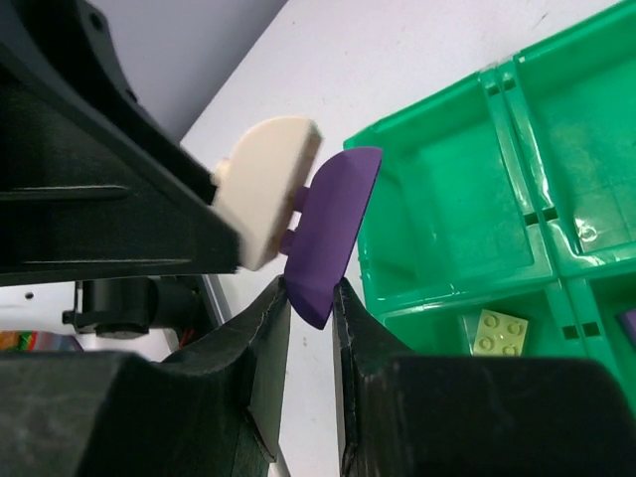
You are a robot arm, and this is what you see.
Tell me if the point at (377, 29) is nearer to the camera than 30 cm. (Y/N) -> N
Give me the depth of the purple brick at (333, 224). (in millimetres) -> Maybe 129 mm.
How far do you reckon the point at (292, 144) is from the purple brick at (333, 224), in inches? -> About 1.2 in apart.
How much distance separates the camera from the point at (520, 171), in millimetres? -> Estimated at 229 mm.
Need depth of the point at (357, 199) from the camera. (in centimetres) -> The depth is 12.9 cm.
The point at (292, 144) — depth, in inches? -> 4.5 in, roughly.
